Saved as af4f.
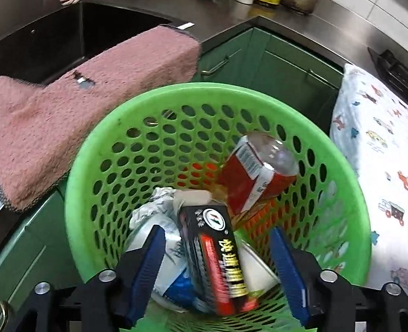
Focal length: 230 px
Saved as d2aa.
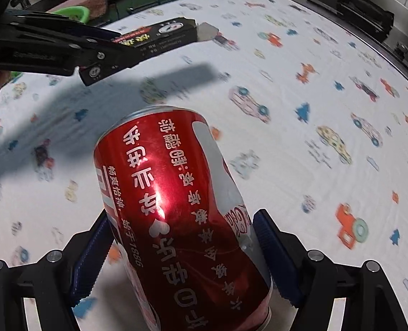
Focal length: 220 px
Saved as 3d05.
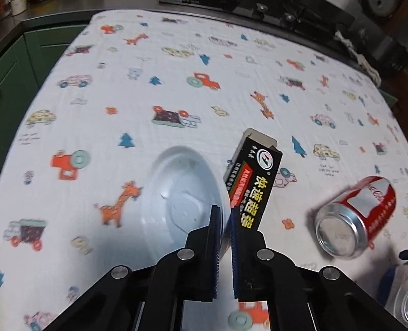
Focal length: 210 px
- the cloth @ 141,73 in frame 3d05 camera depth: 27 cm
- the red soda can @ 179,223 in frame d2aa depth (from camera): 8 cm
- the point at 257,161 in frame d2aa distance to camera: 20 cm
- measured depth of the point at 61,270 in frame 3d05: 14 cm
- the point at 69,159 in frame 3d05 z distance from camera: 19 cm
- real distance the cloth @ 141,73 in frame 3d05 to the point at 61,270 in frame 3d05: 26 cm
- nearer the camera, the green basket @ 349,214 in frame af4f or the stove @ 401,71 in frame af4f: The green basket
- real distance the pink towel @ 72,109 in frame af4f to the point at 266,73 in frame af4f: 65 cm
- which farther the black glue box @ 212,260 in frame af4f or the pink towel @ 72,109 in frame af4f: The pink towel
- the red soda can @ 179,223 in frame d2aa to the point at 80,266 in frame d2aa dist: 4 cm
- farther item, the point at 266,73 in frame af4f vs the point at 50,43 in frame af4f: The point at 266,73 in frame af4f
